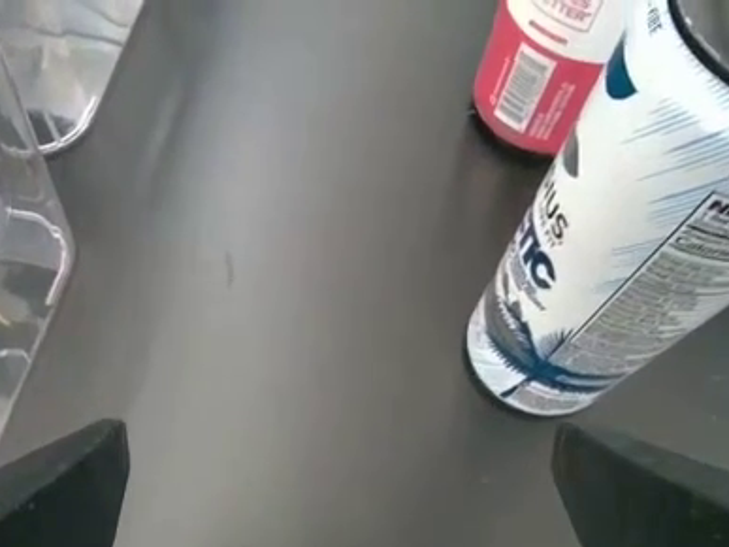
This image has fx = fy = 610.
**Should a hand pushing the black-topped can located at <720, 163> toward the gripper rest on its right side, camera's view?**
yes

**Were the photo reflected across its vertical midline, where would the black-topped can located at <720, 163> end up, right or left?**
left

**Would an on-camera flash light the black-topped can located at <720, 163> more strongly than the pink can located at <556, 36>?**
yes

